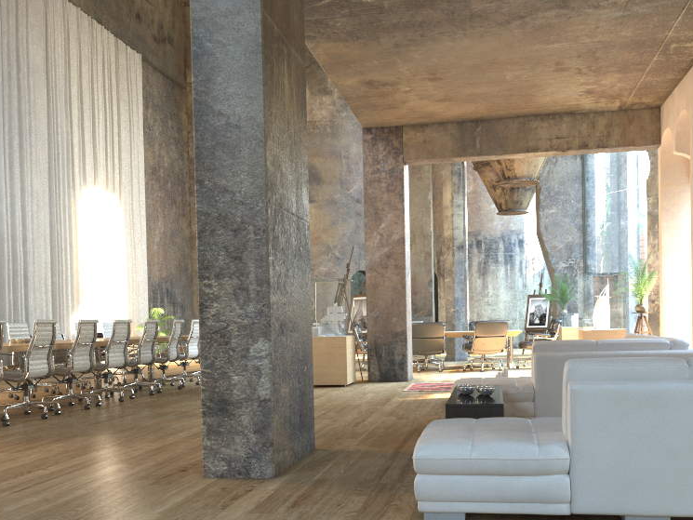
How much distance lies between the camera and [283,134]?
208 inches

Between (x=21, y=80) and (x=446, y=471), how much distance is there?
16484 mm

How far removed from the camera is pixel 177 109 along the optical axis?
88.2 ft

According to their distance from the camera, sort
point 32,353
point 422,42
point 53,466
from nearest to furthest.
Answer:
point 53,466 → point 32,353 → point 422,42

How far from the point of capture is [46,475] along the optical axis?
16.3ft

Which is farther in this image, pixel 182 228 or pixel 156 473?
pixel 182 228

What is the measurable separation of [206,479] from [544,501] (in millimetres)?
2094

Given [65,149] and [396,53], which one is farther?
[65,149]

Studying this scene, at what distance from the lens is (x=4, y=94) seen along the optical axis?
16.9 metres

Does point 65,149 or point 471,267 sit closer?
point 65,149

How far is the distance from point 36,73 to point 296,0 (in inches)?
560

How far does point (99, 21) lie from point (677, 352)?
19.0 meters

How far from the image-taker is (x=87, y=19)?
68.5ft

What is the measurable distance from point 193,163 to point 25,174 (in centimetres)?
1048

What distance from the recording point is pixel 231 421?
479 cm

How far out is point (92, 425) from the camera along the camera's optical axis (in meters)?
7.55

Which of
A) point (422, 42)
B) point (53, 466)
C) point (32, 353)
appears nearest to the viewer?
point (53, 466)

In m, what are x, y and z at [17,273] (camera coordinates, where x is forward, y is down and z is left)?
(16.87, 0.27, 6.82)

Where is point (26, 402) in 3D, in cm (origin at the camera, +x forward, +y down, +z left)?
(837, 148, 334)

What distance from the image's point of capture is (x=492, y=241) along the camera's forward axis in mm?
25492

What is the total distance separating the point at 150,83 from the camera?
24.9 meters

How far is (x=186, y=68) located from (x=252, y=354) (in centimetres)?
2458

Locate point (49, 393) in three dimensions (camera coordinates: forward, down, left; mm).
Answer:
(11651, 1925, 4307)
